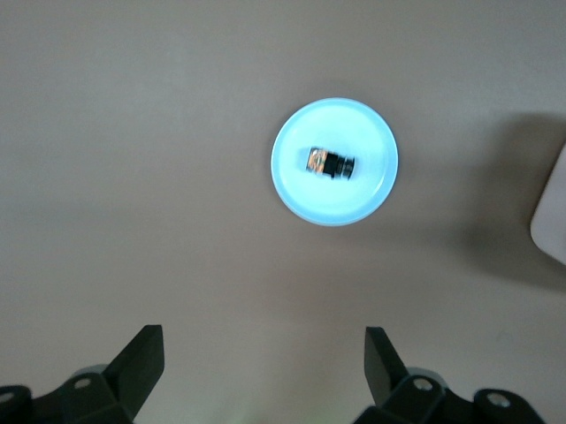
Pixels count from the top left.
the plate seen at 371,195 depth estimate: 52.3 centimetres
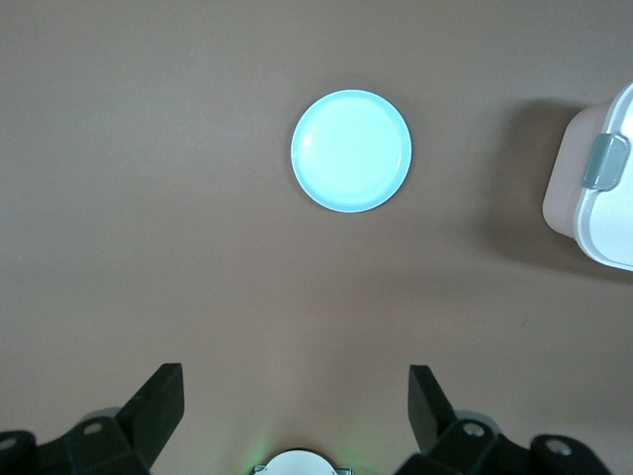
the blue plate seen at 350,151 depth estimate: 60.4 centimetres
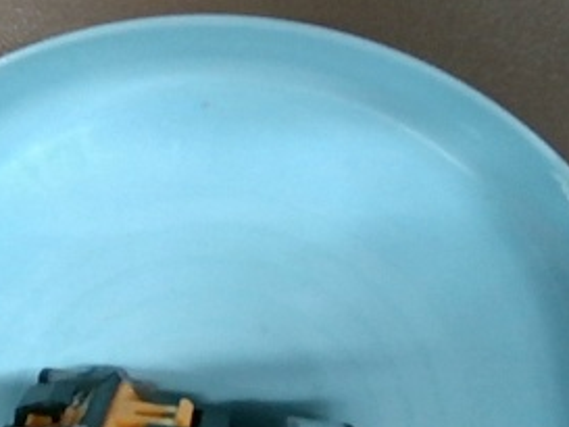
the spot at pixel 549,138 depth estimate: 16.9 centimetres
